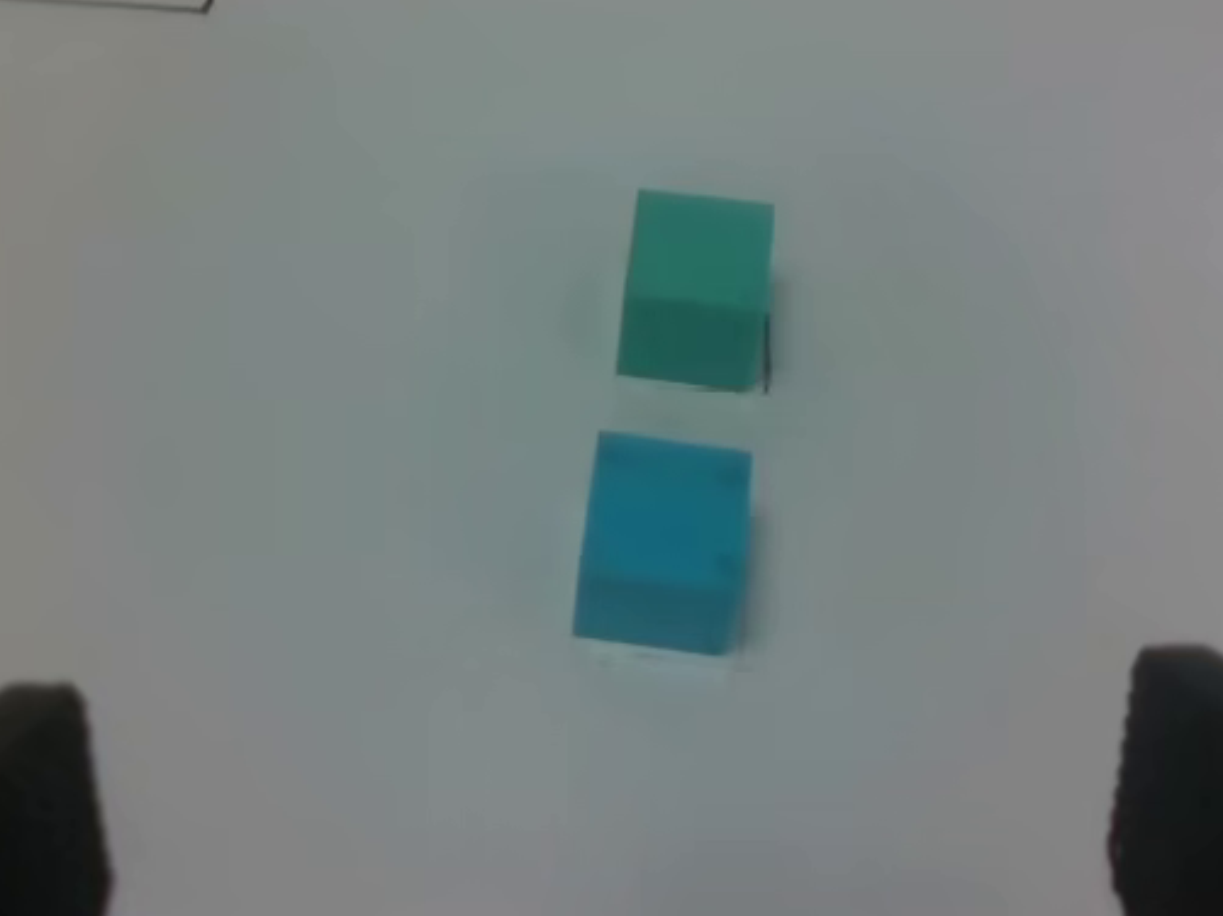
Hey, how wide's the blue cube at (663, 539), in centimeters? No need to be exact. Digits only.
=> 4
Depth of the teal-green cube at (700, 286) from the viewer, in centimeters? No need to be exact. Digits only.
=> 40
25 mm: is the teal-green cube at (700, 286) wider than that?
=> yes
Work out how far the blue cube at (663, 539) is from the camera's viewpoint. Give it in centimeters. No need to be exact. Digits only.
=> 36
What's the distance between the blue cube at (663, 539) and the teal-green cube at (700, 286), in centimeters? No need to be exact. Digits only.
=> 8
